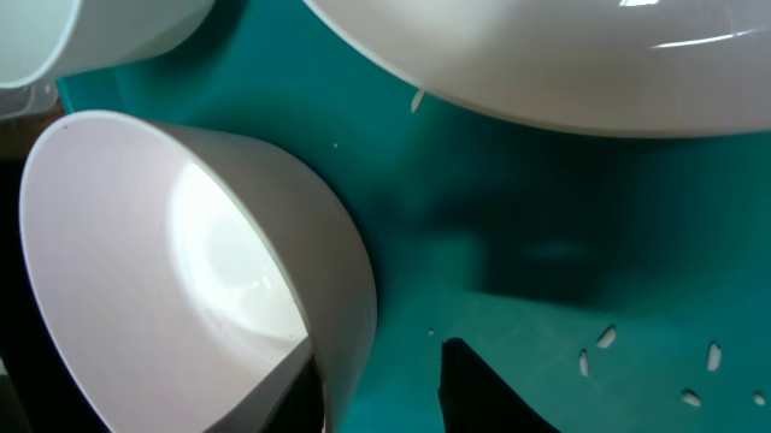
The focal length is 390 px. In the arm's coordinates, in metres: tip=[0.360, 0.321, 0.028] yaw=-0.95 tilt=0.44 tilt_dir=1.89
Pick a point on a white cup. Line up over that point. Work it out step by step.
White cup: pixel (65, 36)
Where the gripper would land: (422, 299)
Error right in the picture: about -0.069 m
Error up in the picture: about 0.073 m
Picture right, in the arm's axes = (cos(yaw), sin(yaw)) = (cos(-0.95), sin(-0.95)) = (0.582, -0.813)
Picture up, in the arm's axes = (-sin(yaw), cos(yaw)) = (0.813, 0.582)
Move = error right * picture right + error up * picture up = -0.069 * (0.582, -0.813) + 0.073 * (0.813, 0.582) = (0.019, 0.099) m
Target = tip + move = (0.360, 0.321) + (0.019, 0.099) = (0.379, 0.420) m
Length of the move = sqrt(0.019^2 + 0.099^2) = 0.101 m
Lined up already (within 0.02 m)? 0.101 >= 0.02, so no
